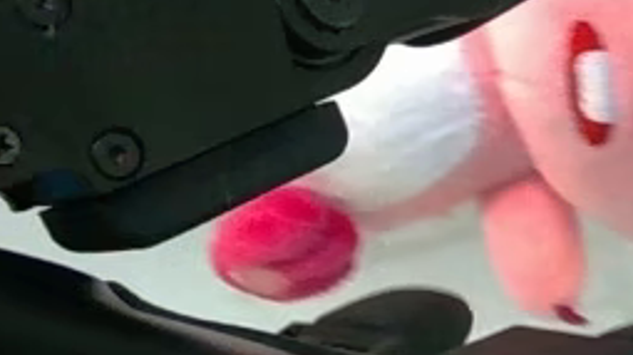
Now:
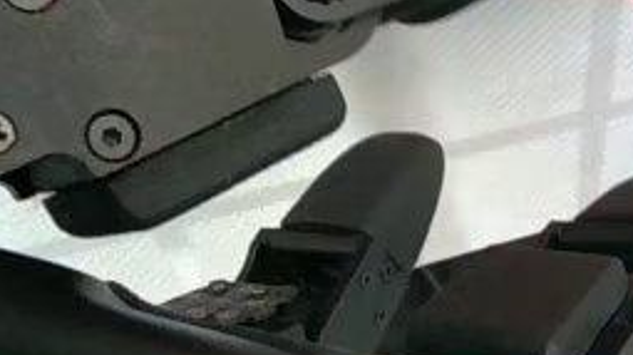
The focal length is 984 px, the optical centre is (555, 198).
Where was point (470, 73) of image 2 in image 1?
out of view
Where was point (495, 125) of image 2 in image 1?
out of view
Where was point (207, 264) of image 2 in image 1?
out of view
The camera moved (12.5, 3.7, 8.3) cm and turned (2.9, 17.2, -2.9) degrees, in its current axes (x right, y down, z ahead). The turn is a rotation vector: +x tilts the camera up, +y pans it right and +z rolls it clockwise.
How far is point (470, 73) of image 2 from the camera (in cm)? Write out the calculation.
In image 1: out of view, so can't triangulate
Depth ≈ 37.1 cm
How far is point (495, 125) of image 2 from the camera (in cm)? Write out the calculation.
In image 1: out of view, so can't triangulate
Depth ≈ 40.3 cm
